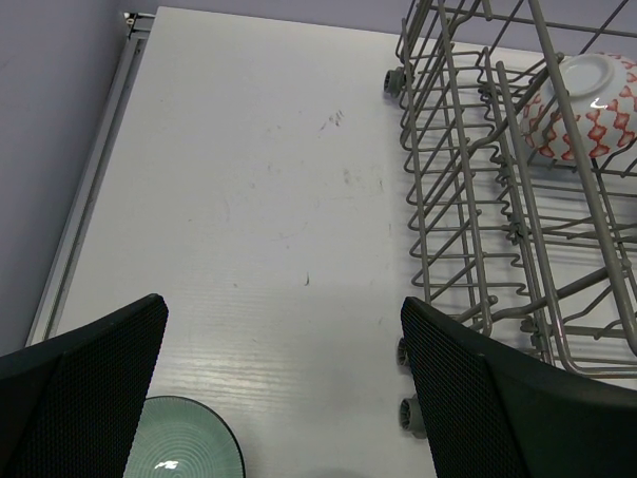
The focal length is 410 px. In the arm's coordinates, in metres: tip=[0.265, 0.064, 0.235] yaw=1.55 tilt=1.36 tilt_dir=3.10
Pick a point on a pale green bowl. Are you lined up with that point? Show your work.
Pale green bowl: pixel (186, 459)
Going straight down, the gripper lands at: (267, 400)
Gap right in the picture: about -0.061 m
Gap up in the picture: about -0.047 m
Picture right, in the arm's axes = (cos(yaw), sin(yaw)) = (cos(1.55), sin(1.55)) = (0.021, 1.000)
Picture up, in the arm's axes = (-sin(yaw), cos(yaw)) = (-1.000, 0.021)
Move = gap right * picture right + gap up * picture up = -0.061 * (0.021, 1.000) + (-0.047) * (-1.000, 0.021) = (0.046, -0.062) m
Target = tip + move = (0.265, 0.064) + (0.046, -0.062) = (0.311, 0.002) m
Length of the move = sqrt(0.046^2 + (-0.062)^2) = 0.077 m
Lined up (within 0.02 m)? 0.077 >= 0.02, so no
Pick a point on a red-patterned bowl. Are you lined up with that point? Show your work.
Red-patterned bowl: pixel (600, 81)
Going straight down, the gripper lands at: (267, 400)
Gap right in the picture: about 0.295 m
Gap up in the picture: about 0.272 m
Picture right, in the arm's axes = (cos(yaw), sin(yaw)) = (cos(1.55), sin(1.55)) = (0.021, 1.000)
Picture up, in the arm's axes = (-sin(yaw), cos(yaw)) = (-1.000, 0.021)
Move = gap right * picture right + gap up * picture up = 0.295 * (0.021, 1.000) + 0.272 * (-1.000, 0.021) = (-0.266, 0.301) m
Target = tip + move = (0.265, 0.064) + (-0.266, 0.301) = (-0.001, 0.365) m
Length of the move = sqrt((-0.266)^2 + 0.301^2) = 0.402 m
Lined up (within 0.02 m)? 0.402 >= 0.02, so no
